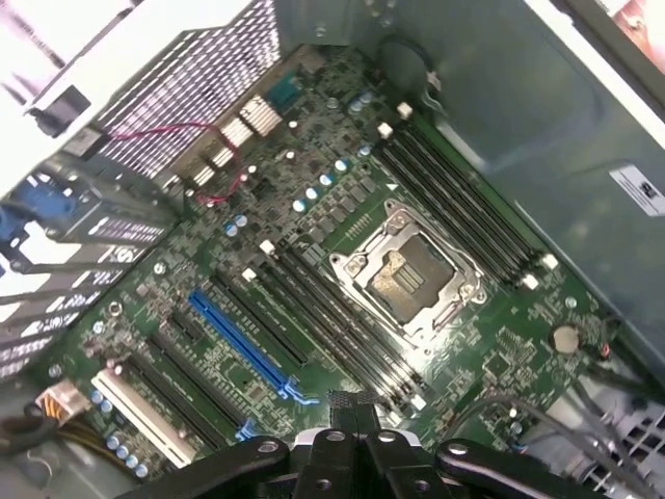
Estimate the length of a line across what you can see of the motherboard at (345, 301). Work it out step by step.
True size ≈ 30.6 cm
Edge pixels: (167, 469), (479, 176)
Apparent size = sqrt((479 - 167)^2 + (469 - 176)^2) = 428 px
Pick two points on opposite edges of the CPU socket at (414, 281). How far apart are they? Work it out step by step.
True size ≈ 8.2 cm
Edge pixels: (370, 237), (450, 317)
Apparent size = sqrt((450 - 370)^2 + (317 - 237)^2) = 113 px
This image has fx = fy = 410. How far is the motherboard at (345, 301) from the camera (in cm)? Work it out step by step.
Distance from the camera = focal length * true size / apparent size = 410 * 30.6 / 428 = 29.3 cm
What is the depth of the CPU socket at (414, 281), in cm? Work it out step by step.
Distance from the camera = focal length * true size / apparent size = 410 * 8.2 / 113 = 29.8 cm
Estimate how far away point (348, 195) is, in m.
0.30
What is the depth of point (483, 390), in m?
0.30
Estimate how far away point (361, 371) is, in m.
0.29
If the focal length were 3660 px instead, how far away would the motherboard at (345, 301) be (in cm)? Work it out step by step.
Distance from the camera = focal length * true size / apparent size = 3660 * 30.6 / 428 = 261.7 cm
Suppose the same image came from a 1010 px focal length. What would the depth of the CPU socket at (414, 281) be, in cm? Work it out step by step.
Distance from the camera = focal length * true size / apparent size = 1010 * 8.2 / 113 = 73.3 cm
